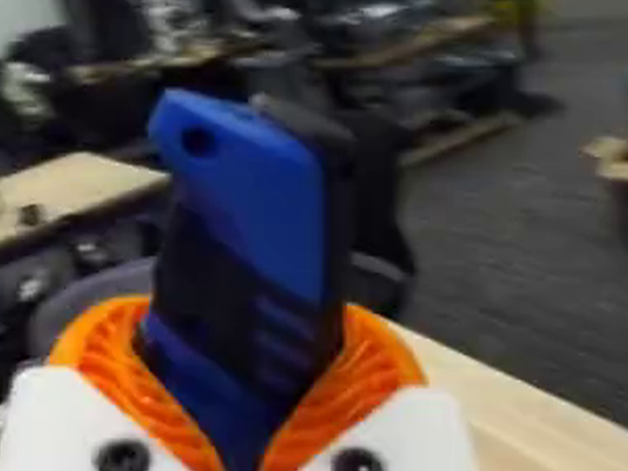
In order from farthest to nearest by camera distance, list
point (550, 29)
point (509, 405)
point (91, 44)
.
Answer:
point (550, 29) > point (91, 44) > point (509, 405)

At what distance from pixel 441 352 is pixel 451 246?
2349 millimetres

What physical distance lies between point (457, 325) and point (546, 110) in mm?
2563

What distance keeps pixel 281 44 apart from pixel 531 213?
5.603 feet

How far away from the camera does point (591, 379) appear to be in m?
2.201

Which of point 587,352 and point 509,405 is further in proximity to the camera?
point 587,352

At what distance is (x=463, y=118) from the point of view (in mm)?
4630

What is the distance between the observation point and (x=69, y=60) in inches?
215.01

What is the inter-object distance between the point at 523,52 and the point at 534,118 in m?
1.104

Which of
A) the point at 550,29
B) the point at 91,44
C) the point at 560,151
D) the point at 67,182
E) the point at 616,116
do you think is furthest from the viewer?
the point at 550,29

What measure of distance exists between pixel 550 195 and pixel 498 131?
1141 mm

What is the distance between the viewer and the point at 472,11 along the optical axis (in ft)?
15.936

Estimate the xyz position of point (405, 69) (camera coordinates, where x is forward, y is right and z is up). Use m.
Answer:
(4.530, 0.522, 0.969)

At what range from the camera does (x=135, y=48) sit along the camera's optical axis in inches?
205.22

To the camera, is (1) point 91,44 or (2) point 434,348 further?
(1) point 91,44

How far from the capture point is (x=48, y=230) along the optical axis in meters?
2.062

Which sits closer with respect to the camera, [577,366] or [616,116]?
[577,366]

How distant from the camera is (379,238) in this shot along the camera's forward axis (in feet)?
7.075

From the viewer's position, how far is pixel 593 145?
13.241 ft

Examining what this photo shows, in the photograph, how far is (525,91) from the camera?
201.28 inches

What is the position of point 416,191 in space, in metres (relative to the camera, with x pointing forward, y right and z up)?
(3.927, 0.506, 0.223)

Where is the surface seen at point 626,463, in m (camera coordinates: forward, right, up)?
(0.679, 0.265, -0.196)

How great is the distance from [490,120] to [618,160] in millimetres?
1266
